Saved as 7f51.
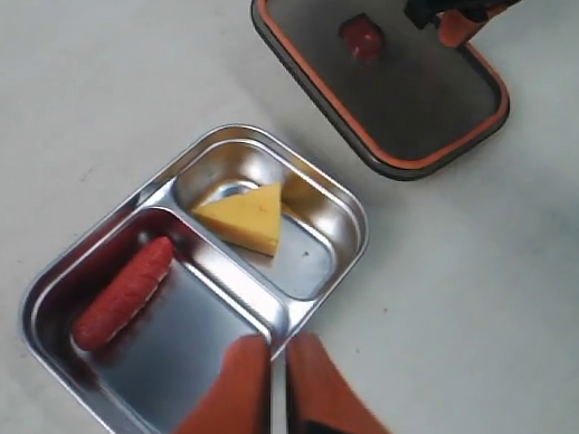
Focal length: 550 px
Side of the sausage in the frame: left.
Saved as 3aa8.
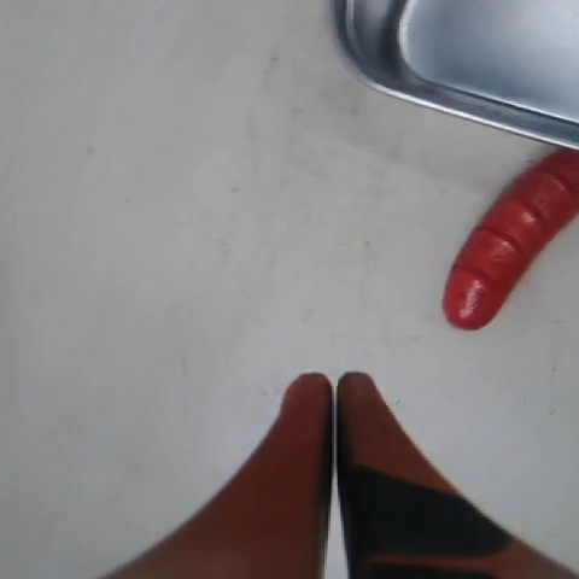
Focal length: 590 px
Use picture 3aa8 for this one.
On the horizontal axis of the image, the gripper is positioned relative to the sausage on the left.
